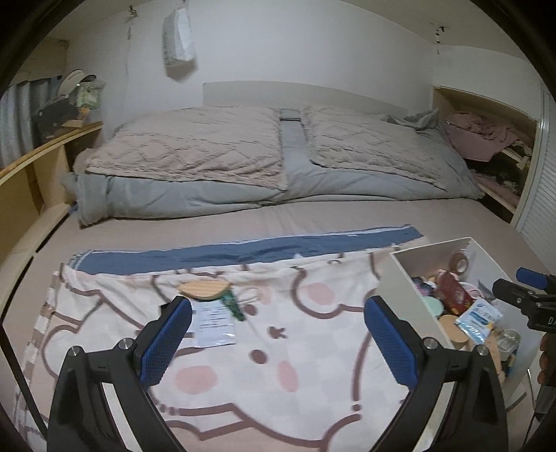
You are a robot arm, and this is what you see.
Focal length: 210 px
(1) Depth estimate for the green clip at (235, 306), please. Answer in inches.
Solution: 12.9
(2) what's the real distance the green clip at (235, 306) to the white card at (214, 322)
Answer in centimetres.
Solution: 4.3
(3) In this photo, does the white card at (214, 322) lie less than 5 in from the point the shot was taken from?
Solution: no
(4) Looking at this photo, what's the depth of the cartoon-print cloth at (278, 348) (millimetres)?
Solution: 282
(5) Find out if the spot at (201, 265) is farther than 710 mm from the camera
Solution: no
